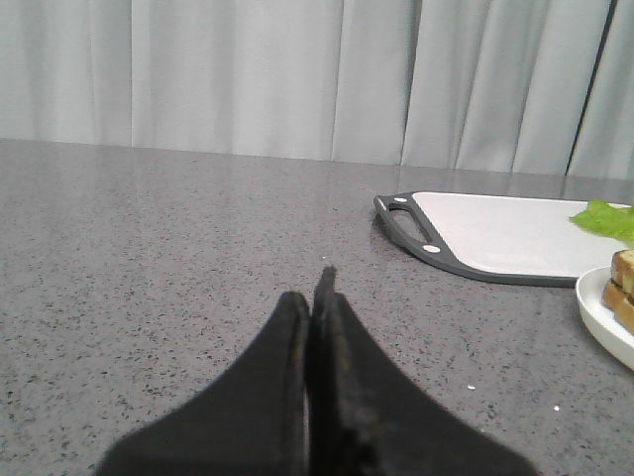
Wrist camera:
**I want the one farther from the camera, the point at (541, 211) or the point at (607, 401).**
The point at (541, 211)

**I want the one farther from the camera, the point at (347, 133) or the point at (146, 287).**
The point at (347, 133)

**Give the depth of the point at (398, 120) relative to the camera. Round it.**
77 cm

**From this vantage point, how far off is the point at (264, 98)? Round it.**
75 cm

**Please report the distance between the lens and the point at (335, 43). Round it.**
72 cm

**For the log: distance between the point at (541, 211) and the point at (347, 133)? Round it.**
32 cm

